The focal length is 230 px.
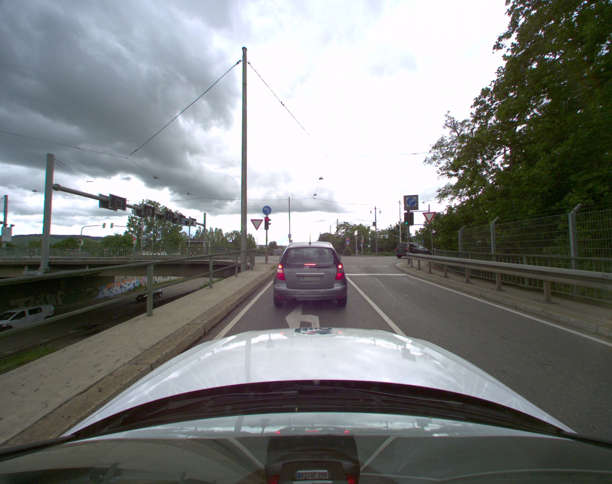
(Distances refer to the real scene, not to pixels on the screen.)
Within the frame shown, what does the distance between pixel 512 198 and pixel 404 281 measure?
663 centimetres

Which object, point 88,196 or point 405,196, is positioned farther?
point 88,196

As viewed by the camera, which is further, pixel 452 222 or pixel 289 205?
pixel 289 205

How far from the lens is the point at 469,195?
14.1 m

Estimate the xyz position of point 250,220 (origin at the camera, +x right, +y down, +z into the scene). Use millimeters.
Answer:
(-3969, -1350, 15305)

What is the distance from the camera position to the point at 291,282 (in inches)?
203

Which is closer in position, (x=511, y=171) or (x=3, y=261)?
(x=511, y=171)

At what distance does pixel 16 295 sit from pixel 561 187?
49399 millimetres

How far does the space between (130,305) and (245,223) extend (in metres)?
31.3

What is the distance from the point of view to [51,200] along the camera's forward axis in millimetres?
16852

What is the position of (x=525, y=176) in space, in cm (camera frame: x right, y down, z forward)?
(846, -247, 899)

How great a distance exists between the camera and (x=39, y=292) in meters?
28.5

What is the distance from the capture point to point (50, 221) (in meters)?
16.8

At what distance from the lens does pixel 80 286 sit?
110 feet

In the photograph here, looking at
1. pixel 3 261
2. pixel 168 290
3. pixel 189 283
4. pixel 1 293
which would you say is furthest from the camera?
pixel 189 283

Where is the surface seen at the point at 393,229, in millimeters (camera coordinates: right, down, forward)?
(18057, -2391, 49979)

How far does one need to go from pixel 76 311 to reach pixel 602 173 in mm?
46681

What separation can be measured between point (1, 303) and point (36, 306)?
5070 mm

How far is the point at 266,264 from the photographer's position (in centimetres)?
1509

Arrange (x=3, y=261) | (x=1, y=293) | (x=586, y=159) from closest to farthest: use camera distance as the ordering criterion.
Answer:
(x=586, y=159) < (x=3, y=261) < (x=1, y=293)

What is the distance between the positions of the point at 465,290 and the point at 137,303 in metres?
40.2

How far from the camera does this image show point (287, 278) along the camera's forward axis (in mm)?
5189

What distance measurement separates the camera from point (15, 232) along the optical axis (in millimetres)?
39562
